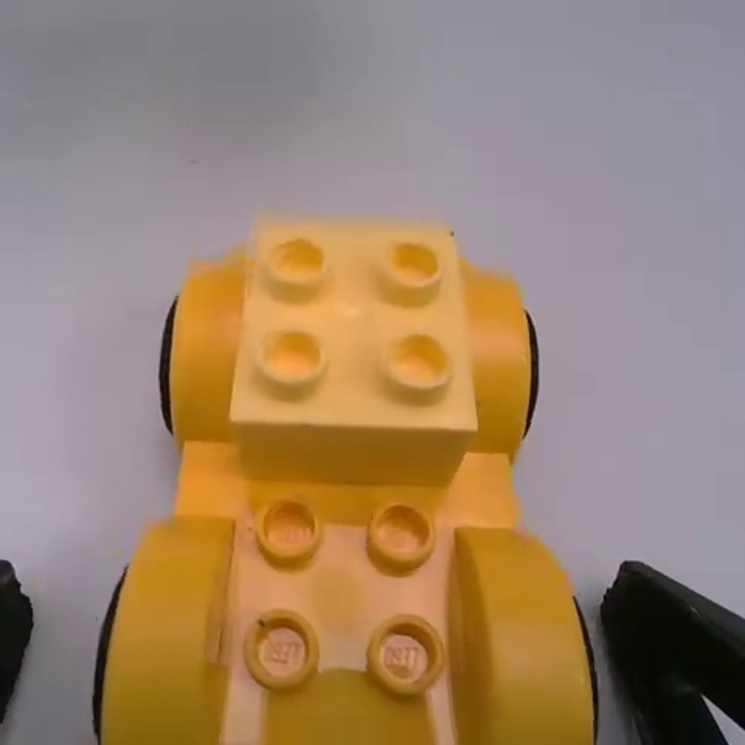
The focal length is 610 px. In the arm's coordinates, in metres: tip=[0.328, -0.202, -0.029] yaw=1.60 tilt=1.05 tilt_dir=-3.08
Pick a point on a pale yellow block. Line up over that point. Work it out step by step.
Pale yellow block: pixel (353, 356)
Going straight down, the gripper lands at: (312, 598)
Gap right in the picture: about 0.008 m
Gap up in the picture: about 0.025 m
Picture right, in the arm's axes = (cos(yaw), sin(yaw)) = (cos(1.60), sin(1.60)) = (-0.029, 1.000)
Picture up, in the arm's axes = (-sin(yaw), cos(yaw)) = (-1.000, -0.029)
Move = gap right * picture right + gap up * picture up = 0.008 * (-0.029, 1.000) + 0.025 * (-1.000, -0.029) = (-0.025, 0.007) m
Goal = tip + move = (0.328, -0.202) + (-0.025, 0.007) = (0.303, -0.195) m
Distance to move = sqrt((-0.025)^2 + 0.007^2) = 0.026 m
Already lined up (within 0.02 m)? 0.026 >= 0.02, so no
